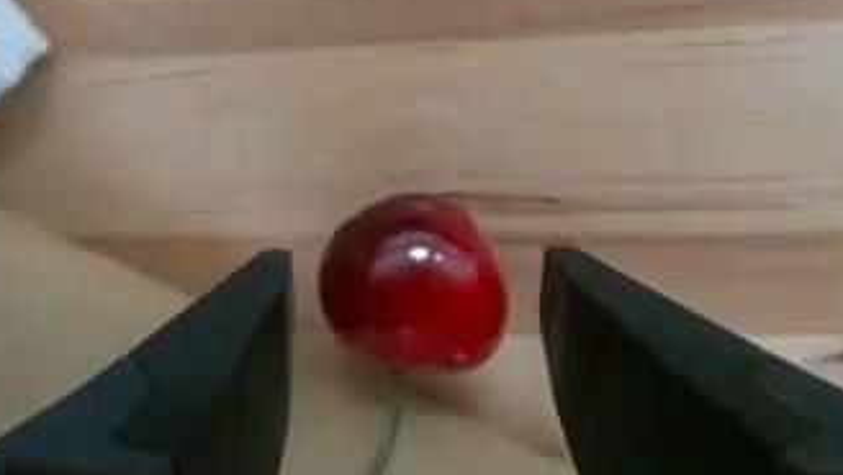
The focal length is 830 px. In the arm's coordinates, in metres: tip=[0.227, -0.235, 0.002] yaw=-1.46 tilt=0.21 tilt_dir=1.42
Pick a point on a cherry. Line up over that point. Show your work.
Cherry: at (409, 286)
Spot straight below the gripper: (431, 279)
Offset right in the picture ≈ -0.003 m
Offset up in the picture ≈ 0.001 m
Picture right, in the arm's axes = (cos(yaw), sin(yaw)) = (cos(-1.46), sin(-1.46)) = (0.111, -0.994)
Picture up, in the arm's axes = (-sin(yaw), cos(yaw)) = (0.994, 0.111)
Move = offset right × picture right + offset up × picture up = -0.003 × (0.111, -0.994) + 0.001 × (0.994, 0.111) = (0.001, 0.003) m
New position = tip + move = (0.227, -0.235) + (0.001, 0.003) = (0.228, -0.232) m
Distance to move = √(0.001² + 0.003²) = 0.003 m
Lined up before the move (within 0.02 m)? 0.003 < 0.02, so yes
